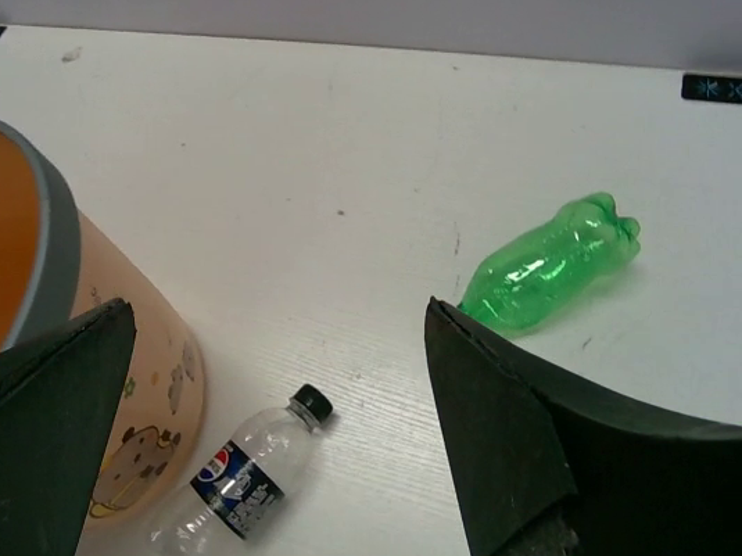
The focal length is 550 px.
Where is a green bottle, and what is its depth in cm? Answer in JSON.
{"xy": [537, 272], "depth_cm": 40.3}
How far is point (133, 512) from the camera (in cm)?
40.2
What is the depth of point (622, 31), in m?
0.492
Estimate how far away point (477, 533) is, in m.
0.107
